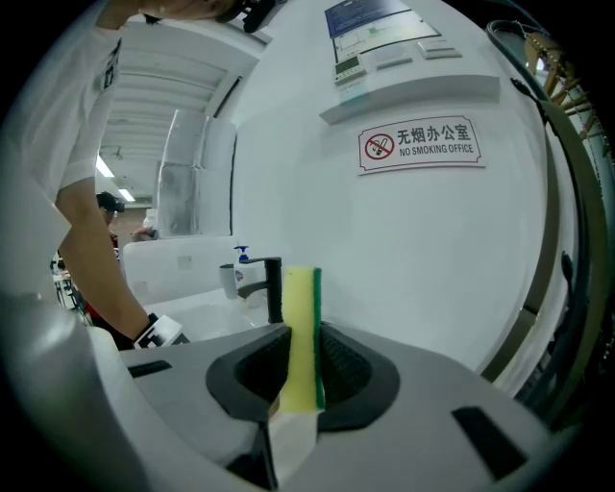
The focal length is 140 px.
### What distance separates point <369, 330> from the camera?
Roughly 296 millimetres from the viewpoint.

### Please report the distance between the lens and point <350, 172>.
It's 313 millimetres away.

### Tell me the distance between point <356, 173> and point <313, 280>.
They're about 299 millimetres apart.

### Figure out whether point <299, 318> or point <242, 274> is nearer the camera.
Point <299, 318> is closer to the camera.

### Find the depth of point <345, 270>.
Around 338 millimetres.

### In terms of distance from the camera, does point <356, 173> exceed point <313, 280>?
Yes

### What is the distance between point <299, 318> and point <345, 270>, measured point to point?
Estimated: 257 millimetres.

